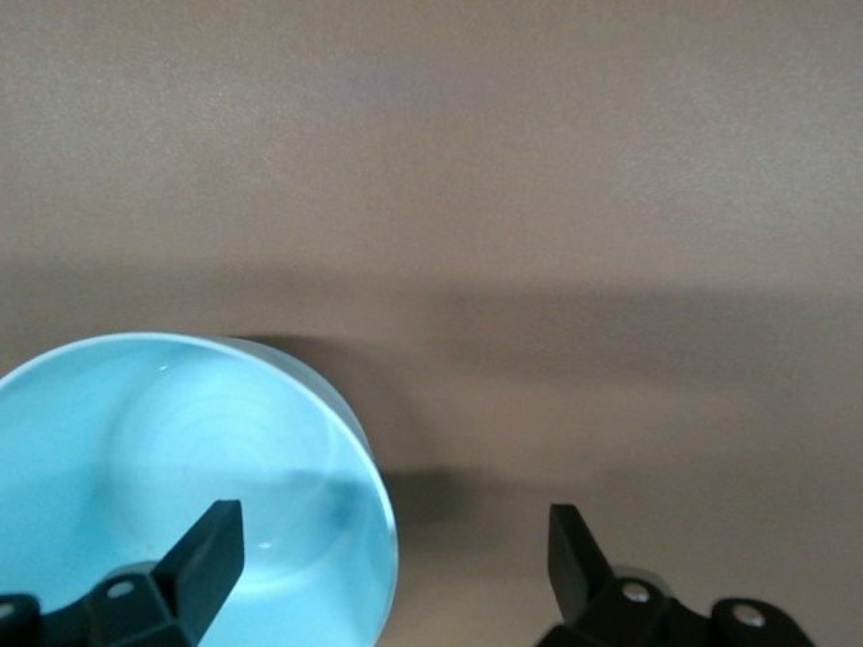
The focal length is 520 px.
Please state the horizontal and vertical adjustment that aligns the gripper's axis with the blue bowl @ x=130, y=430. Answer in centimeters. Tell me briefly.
You'd move 9.0 centimeters left and 2.4 centimeters up.
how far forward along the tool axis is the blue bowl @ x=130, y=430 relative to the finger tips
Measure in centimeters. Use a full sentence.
Along the gripper's pointing direction, the blue bowl @ x=130, y=430 lies ahead of the fingertips by 1.1 centimeters.
